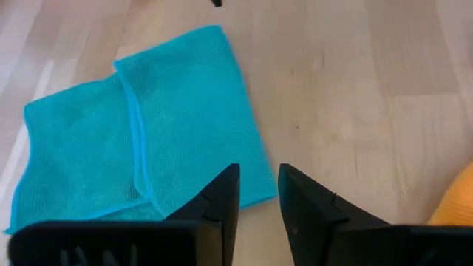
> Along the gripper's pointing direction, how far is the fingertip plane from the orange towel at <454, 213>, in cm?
0.5 cm.
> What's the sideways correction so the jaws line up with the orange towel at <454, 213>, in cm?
For the orange towel at <454, 213>: 10.1 cm to the right.
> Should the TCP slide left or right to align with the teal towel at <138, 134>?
Pretty sure it's left.
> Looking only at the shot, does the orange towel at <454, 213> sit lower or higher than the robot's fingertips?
In the shot, the orange towel at <454, 213> appears lower than the robot's fingertips.
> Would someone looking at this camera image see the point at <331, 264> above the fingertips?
No.
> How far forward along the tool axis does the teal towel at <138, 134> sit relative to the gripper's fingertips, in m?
About 0.091 m, forward only.
